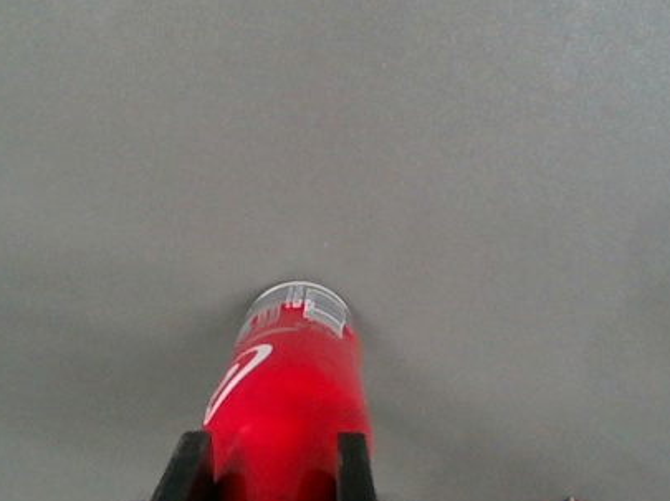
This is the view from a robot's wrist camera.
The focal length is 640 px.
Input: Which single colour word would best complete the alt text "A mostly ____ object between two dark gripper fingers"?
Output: Red
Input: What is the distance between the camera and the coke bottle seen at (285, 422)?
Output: about 17.1 centimeters
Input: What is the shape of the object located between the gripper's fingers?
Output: The object is cylindrical.
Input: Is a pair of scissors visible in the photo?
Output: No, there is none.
